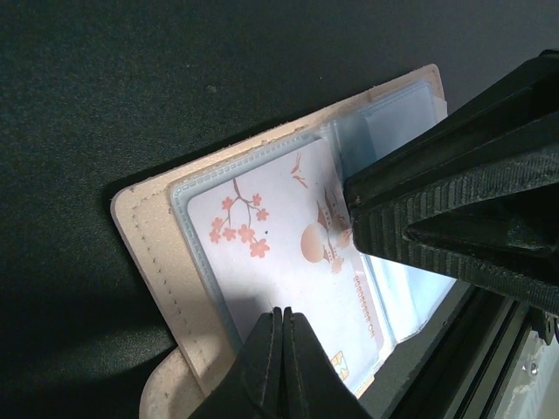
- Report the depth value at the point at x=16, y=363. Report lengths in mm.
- About 66 mm.
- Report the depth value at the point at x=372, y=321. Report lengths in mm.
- About 133 mm.
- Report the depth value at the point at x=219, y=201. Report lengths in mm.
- About 90 mm.
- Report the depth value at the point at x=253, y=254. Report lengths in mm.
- About 97 mm.
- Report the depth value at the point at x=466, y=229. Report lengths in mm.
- About 120 mm.
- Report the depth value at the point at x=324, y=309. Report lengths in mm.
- About 116 mm.
